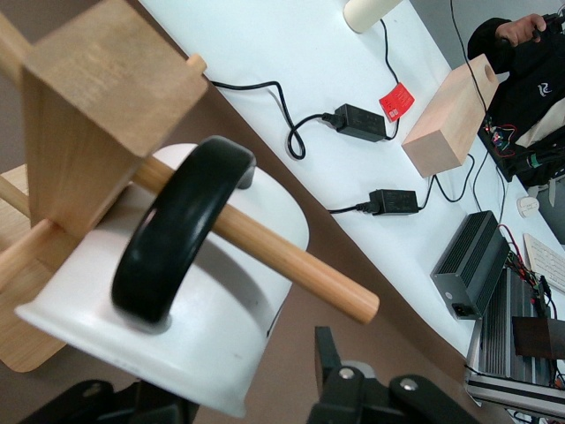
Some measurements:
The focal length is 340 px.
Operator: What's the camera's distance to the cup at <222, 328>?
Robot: The cup at <222, 328> sits about 11.5cm away.
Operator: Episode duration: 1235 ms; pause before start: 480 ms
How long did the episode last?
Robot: 1235 ms
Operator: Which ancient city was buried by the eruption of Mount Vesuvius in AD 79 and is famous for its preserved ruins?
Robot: Pompeii
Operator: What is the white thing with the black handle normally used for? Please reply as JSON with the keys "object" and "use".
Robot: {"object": "mug", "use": "holding drinks such as coffee or tea"}
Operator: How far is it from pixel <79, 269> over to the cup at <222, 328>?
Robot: Looks like 5.0cm.
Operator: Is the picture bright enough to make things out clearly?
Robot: Yes, it is lit well enough to see the objects clearly, though the far background is a little softer.
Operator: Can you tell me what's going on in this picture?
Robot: A white mug with a black handle hangs on a wooden peg of a stand, with a gripper below it and a white table holding cables, power adapters and other equipment behind.
